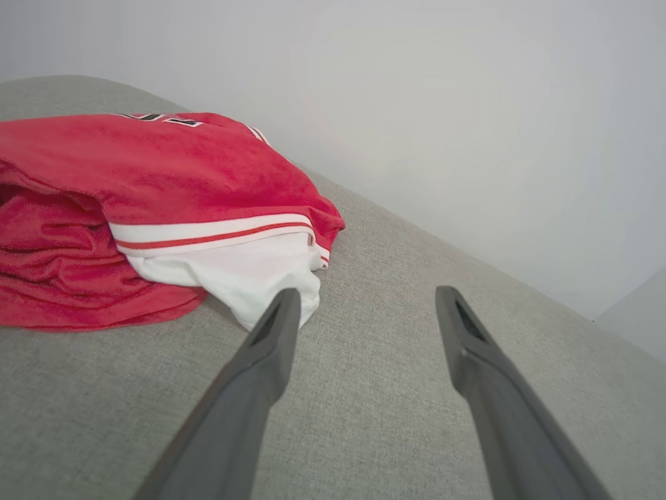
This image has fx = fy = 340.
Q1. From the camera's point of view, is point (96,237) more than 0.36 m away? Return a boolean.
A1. false

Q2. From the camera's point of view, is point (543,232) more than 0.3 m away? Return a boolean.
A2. true

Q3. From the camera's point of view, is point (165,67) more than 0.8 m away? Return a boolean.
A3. false

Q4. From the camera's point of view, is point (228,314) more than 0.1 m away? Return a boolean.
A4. true

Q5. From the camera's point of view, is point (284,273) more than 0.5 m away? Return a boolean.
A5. false

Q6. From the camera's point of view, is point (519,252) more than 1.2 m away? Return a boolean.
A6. false

